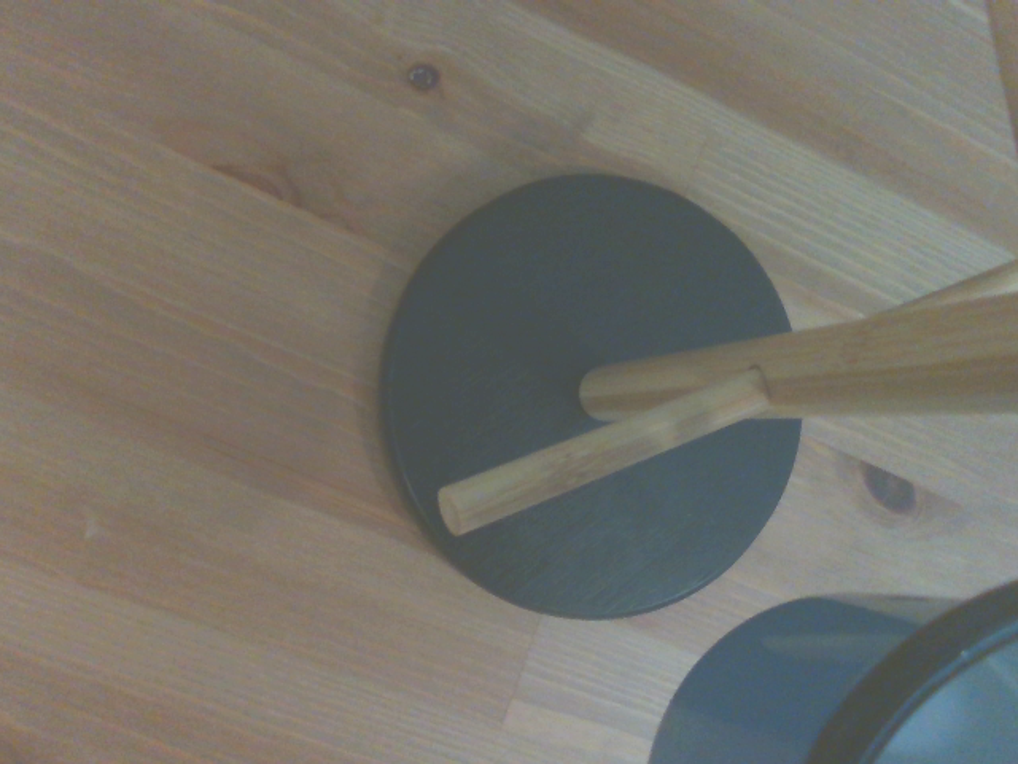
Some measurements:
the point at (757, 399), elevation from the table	14.5 cm
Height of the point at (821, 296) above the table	0.0 cm
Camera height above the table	33.3 cm
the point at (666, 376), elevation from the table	8.7 cm
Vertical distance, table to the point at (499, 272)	1.5 cm
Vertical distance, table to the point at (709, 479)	1.5 cm
